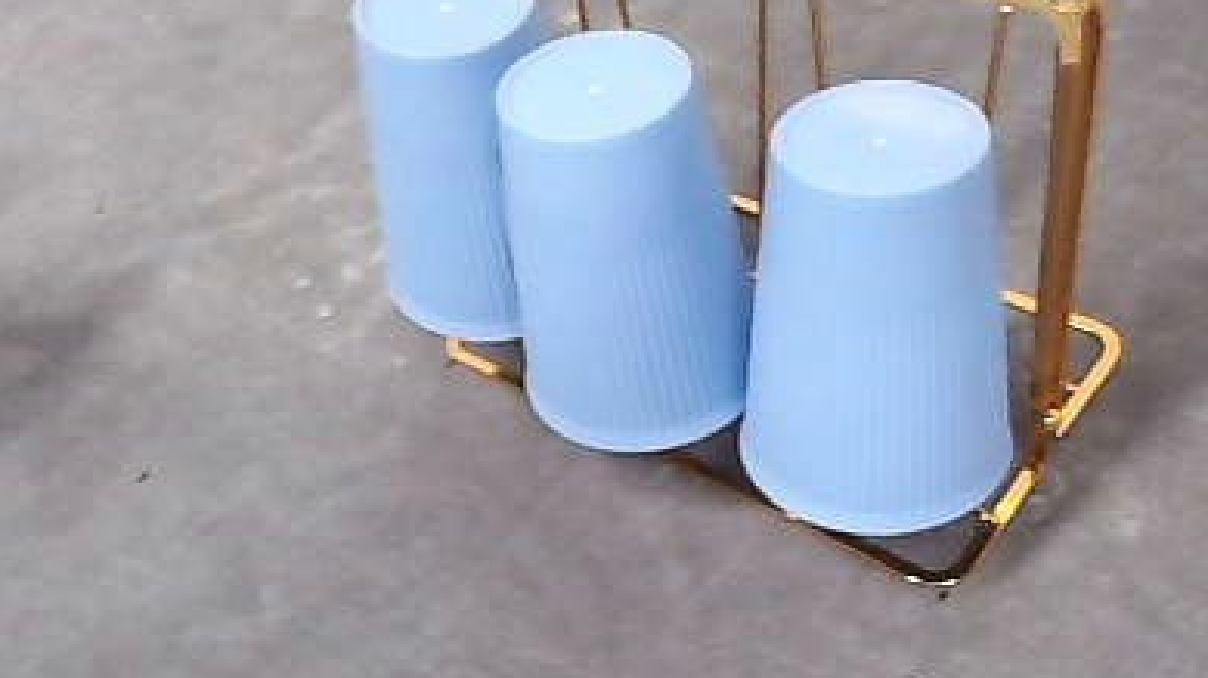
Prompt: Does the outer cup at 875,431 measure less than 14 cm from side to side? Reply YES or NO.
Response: YES

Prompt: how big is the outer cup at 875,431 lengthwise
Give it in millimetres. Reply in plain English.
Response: A ruler laid along the outer cup at 875,431 would read about 122 mm.

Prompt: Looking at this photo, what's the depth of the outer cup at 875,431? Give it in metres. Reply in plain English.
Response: The outer cup at 875,431 is at a depth of 0.371 m.

